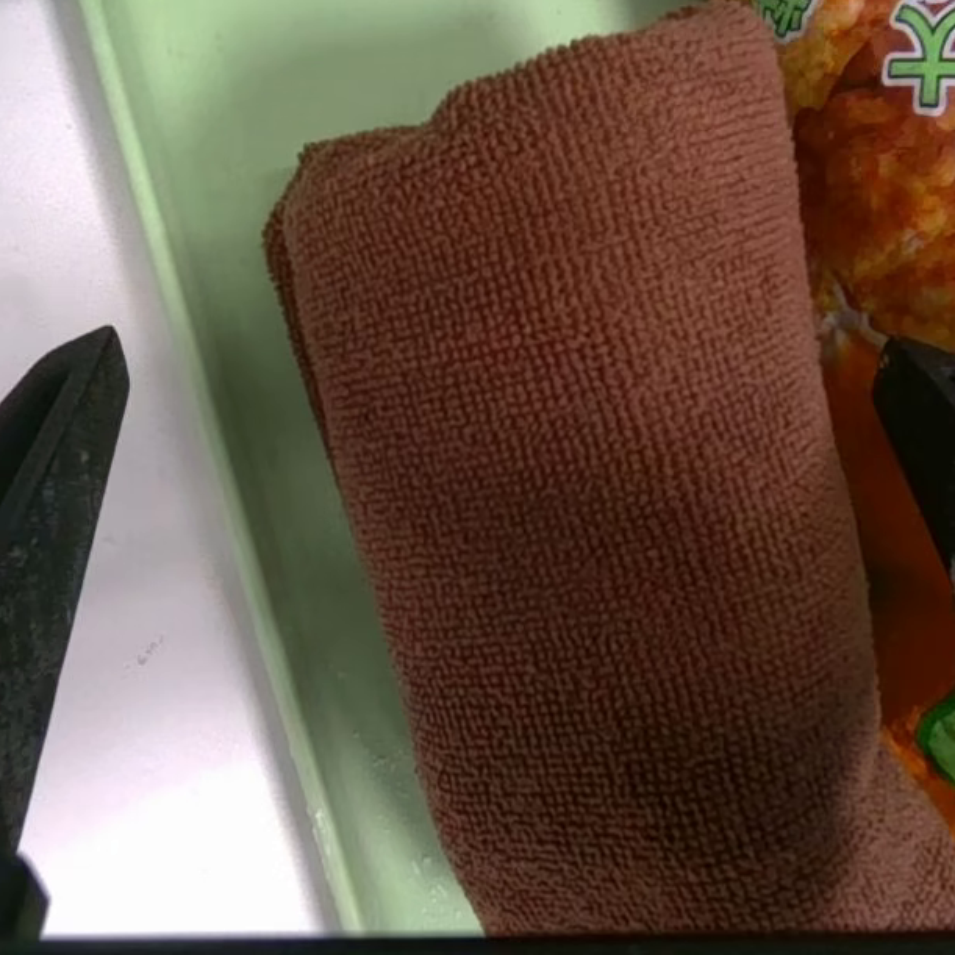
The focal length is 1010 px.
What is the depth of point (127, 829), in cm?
16.9
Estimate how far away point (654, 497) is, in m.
0.103
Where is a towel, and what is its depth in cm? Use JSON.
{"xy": [538, 253], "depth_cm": 10.2}
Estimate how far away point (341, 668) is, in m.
0.167
